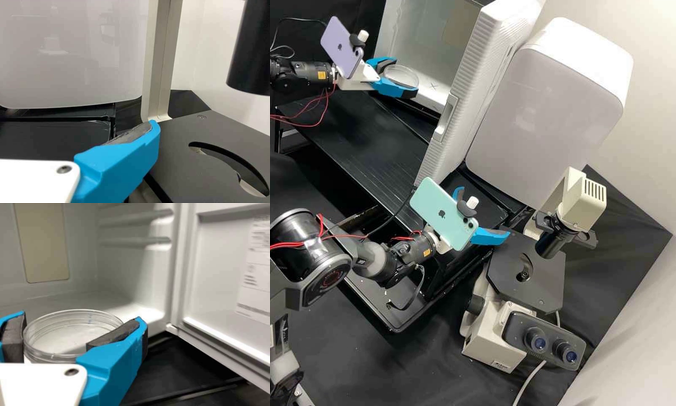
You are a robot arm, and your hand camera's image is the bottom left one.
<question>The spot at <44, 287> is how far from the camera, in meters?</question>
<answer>About 0.494 m</answer>
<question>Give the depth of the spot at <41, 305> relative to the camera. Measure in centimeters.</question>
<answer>About 45.5 cm</answer>
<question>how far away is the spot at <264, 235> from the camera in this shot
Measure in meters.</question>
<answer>About 0.207 m</answer>
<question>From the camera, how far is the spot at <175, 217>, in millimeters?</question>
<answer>About 328 mm</answer>
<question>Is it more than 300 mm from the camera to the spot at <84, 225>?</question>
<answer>Yes</answer>
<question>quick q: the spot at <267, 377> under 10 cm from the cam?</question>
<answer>No</answer>
